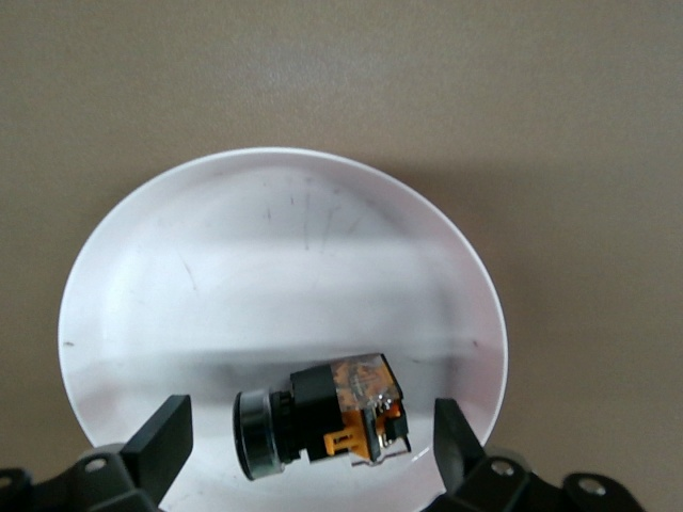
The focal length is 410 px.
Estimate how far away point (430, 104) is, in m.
0.159
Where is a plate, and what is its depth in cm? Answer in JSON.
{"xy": [257, 266], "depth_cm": 17.6}
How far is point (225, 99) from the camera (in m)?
0.159
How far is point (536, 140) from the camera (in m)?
0.162
